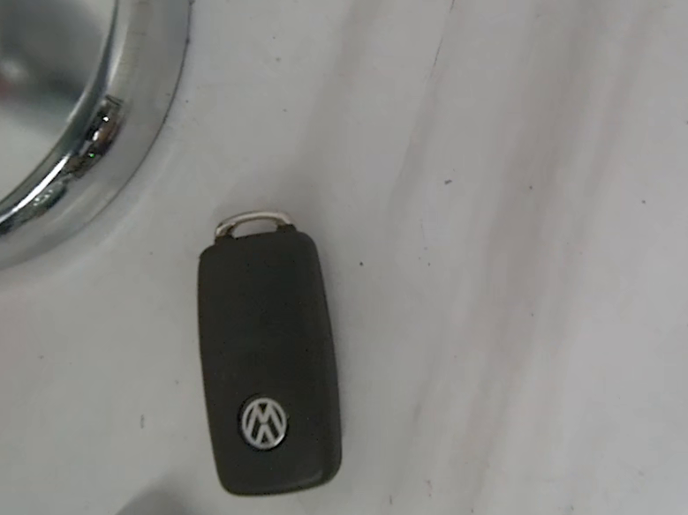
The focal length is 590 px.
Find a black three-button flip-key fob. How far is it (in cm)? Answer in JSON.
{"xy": [265, 329], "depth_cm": 15.7}
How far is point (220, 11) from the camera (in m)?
0.18
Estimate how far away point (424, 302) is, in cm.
16.8
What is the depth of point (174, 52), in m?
0.17
